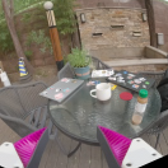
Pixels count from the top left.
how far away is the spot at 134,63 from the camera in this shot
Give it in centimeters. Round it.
205
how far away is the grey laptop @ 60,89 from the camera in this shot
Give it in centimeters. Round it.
82
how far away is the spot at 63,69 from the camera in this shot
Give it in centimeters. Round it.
131
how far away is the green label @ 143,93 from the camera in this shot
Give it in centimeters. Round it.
40
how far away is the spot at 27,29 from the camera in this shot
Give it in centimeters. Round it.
312
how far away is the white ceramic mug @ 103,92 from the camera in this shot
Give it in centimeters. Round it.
63
